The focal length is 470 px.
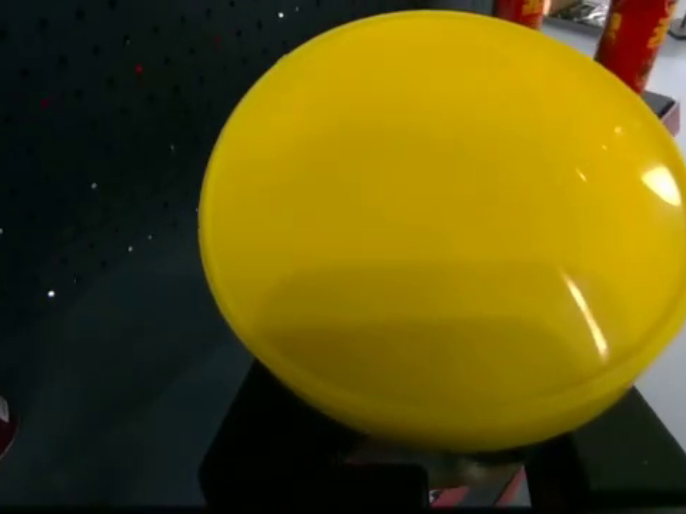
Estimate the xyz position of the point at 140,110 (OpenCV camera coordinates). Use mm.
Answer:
(-170, -124, 410)

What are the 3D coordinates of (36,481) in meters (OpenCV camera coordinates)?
(-0.200, 0.148, 0.318)

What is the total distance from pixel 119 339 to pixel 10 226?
4.65 inches

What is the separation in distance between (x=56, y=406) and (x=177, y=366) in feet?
0.289

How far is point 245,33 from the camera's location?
17.76 inches

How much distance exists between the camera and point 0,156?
13.95 inches

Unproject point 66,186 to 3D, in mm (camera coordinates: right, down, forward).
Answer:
(-223, -57, 396)

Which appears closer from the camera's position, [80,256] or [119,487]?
[119,487]

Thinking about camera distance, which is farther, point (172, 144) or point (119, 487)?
point (172, 144)

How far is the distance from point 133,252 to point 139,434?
0.190 meters

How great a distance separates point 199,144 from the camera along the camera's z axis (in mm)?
464

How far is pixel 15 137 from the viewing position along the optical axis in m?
0.355

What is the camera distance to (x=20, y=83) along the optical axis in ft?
1.126

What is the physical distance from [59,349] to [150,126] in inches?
7.97

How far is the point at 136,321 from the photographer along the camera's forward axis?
41.0 cm

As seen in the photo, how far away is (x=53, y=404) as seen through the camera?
1.182 feet

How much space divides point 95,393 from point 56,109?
216 millimetres

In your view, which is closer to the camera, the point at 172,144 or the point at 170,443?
the point at 170,443

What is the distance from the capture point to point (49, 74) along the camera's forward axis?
13.89 inches

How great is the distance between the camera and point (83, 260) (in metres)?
0.434

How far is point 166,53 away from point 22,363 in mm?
280
